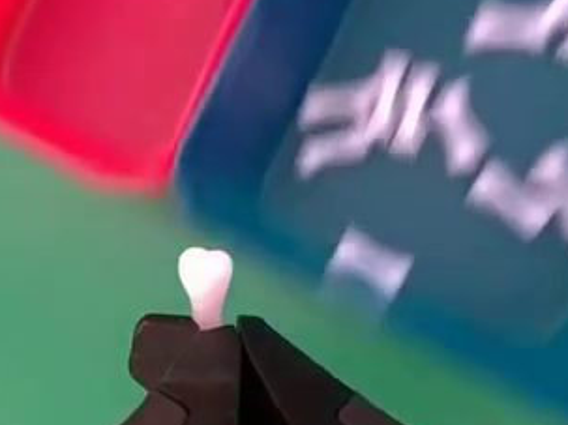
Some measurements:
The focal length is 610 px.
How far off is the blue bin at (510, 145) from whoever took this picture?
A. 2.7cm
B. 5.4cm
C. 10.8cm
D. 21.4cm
D. 21.4cm
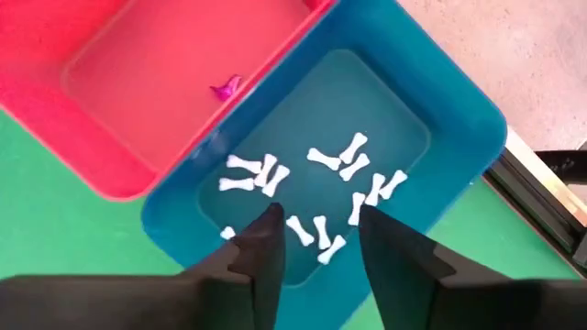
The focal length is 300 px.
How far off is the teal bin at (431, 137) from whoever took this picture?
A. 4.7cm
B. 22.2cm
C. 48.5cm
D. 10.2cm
B. 22.2cm
